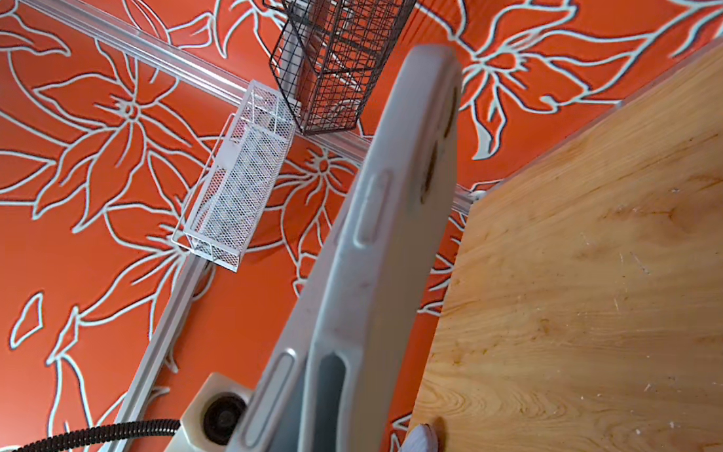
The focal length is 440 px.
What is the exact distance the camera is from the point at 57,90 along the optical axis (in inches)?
29.38

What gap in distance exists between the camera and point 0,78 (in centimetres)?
72.5

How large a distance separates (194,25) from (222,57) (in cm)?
6.8

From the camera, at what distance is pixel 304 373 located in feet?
0.257

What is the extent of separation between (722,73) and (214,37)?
653 mm

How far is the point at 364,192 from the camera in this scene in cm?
9.1

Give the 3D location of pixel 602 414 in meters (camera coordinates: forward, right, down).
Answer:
(0.373, 0.196, 0.146)

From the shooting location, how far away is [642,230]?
41.8 centimetres

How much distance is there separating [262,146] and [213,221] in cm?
14.5

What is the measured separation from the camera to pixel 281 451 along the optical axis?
7.4 centimetres

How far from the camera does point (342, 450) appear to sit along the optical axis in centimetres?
6.9

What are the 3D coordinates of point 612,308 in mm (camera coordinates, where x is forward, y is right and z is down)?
(413, 223, 71)

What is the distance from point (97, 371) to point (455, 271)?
2.015 feet

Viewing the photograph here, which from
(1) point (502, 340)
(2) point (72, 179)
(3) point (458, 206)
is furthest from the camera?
(3) point (458, 206)

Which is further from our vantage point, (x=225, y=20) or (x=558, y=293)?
(x=225, y=20)

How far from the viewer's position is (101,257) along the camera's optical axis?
27.53 inches

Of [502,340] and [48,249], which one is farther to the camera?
[48,249]

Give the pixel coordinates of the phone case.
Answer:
(386, 248)
